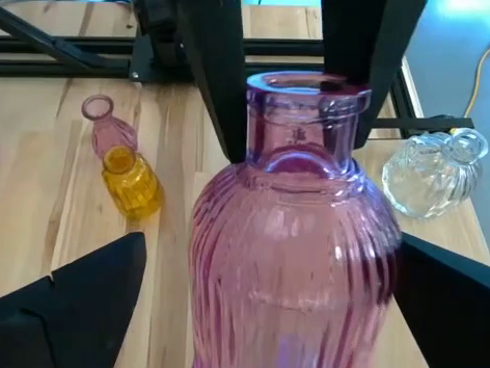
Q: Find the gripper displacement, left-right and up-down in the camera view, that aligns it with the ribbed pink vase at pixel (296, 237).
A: I'd say 0.1 inches right and 0.7 inches up.
